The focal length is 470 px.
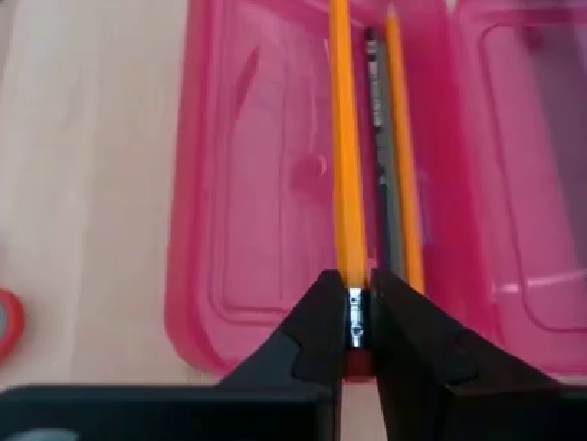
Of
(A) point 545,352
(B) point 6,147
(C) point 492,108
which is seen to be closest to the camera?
(A) point 545,352

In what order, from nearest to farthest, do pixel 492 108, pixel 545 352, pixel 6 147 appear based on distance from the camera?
pixel 545 352, pixel 6 147, pixel 492 108

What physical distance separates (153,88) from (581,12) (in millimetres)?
248

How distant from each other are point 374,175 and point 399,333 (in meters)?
0.166

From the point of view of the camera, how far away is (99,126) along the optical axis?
23.5 cm

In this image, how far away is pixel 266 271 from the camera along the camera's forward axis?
0.731 ft

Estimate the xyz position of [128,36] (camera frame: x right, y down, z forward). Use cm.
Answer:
(-9.0, -10.0, 25.3)

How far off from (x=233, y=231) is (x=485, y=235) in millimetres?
119

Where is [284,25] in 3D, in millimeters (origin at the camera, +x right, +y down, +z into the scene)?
(-5, -111, 262)

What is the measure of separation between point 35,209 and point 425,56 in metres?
0.213

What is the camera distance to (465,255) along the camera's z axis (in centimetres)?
21.5

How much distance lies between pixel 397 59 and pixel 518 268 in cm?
12.6

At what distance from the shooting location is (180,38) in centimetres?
25.6

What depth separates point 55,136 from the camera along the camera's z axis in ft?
0.756

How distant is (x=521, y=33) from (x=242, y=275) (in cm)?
21.5

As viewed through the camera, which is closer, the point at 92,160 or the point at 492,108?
the point at 92,160

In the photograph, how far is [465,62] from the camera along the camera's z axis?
244mm

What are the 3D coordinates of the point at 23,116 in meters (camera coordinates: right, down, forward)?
(-0.133, -0.052, 0.232)

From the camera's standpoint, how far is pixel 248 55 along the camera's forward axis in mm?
254

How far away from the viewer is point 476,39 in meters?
0.259

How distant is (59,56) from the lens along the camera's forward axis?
24.4 centimetres

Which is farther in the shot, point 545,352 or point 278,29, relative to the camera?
point 278,29

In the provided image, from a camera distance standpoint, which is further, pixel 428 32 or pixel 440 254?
pixel 428 32
